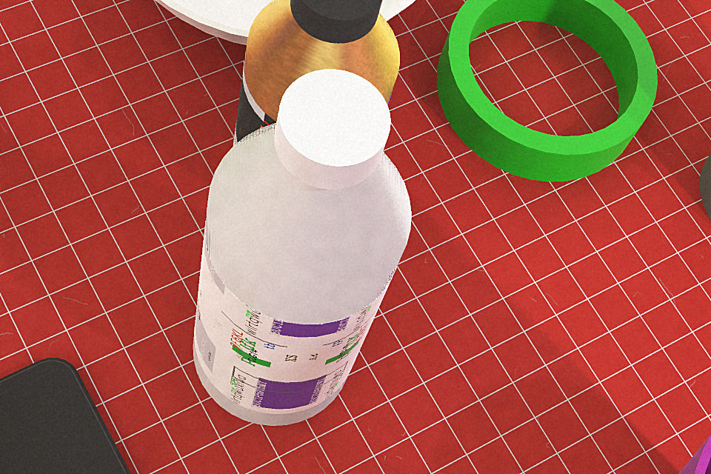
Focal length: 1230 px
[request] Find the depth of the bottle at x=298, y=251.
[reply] Around 35.1 cm
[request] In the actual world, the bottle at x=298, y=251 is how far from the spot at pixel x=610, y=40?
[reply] Around 26.3 cm
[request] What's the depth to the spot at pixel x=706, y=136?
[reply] Around 56.1 cm
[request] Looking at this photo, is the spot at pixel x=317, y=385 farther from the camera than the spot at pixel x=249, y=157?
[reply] Yep
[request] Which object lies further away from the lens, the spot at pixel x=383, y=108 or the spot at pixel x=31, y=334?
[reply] The spot at pixel x=31, y=334
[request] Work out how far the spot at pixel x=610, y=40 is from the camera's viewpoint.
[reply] Around 55.9 cm
